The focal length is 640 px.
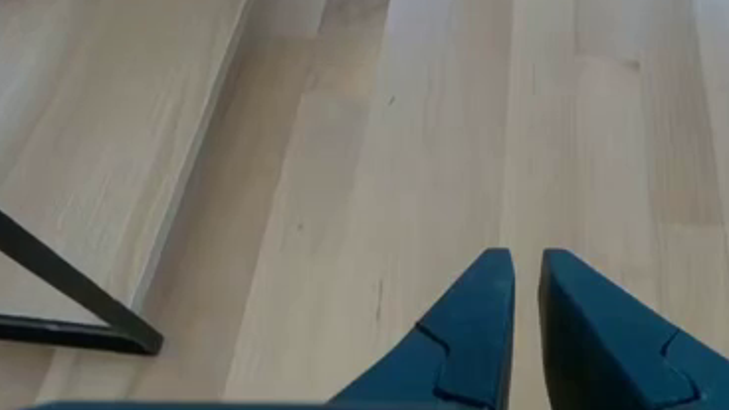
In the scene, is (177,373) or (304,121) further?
(304,121)

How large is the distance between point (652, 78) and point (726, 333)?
19.6 cm

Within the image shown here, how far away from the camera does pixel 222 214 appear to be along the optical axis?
422mm

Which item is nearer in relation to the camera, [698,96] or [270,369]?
[270,369]

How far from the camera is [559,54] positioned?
46.5cm

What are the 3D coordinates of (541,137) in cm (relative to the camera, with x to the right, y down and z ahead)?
(12.3, -4.6, 43.1)

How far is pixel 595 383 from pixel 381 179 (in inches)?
14.02

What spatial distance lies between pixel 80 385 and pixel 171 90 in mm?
175

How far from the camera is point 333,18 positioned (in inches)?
19.59

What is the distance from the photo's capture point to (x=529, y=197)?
0.409 metres

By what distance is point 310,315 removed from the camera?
385 millimetres

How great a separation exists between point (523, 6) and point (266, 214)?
258 millimetres

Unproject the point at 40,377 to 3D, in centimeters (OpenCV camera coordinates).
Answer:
(-17.2, 9.3, 38.3)

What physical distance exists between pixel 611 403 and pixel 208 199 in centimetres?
38.3

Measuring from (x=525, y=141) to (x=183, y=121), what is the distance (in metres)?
0.219

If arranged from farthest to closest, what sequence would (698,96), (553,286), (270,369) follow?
1. (698,96)
2. (270,369)
3. (553,286)

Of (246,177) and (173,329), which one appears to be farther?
(246,177)

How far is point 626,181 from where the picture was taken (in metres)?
0.407

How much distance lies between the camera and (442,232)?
1.322 ft

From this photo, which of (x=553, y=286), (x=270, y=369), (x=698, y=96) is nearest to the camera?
(x=553, y=286)

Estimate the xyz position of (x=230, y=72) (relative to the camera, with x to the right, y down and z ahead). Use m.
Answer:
(-0.094, -0.096, 0.477)

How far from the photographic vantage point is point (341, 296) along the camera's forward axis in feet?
1.276

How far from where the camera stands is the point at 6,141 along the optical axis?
40.0 cm
